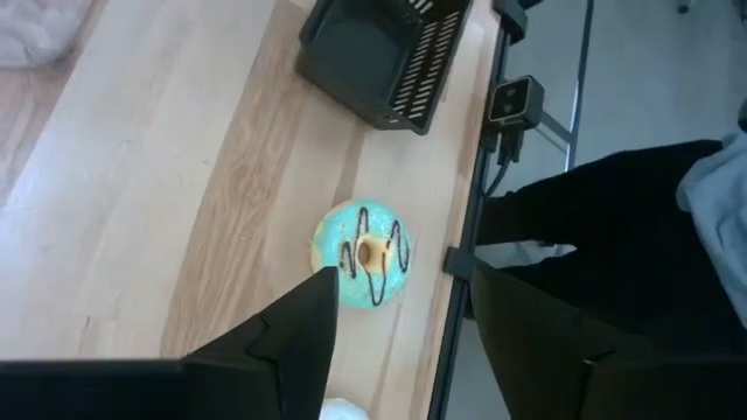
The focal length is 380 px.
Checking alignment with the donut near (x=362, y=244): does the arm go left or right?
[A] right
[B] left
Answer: B
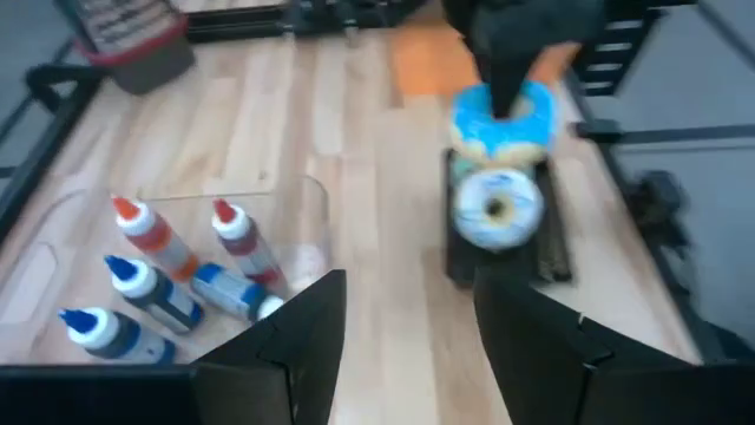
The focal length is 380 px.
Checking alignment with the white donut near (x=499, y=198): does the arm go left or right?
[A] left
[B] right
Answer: B
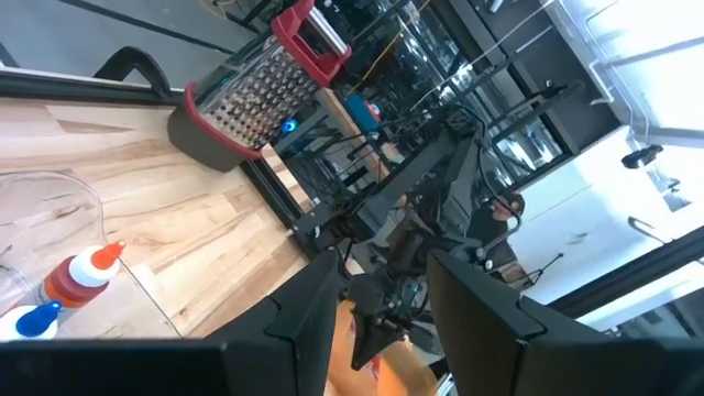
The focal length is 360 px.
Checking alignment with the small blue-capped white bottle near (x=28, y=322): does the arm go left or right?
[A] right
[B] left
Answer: B
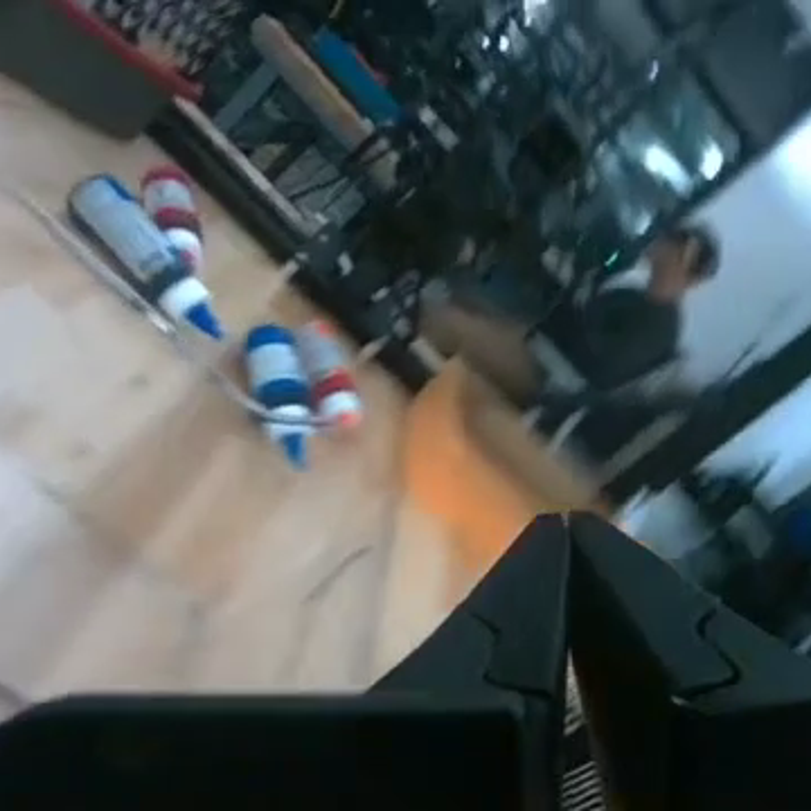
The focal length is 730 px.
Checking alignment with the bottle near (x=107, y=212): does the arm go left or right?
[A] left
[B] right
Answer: A
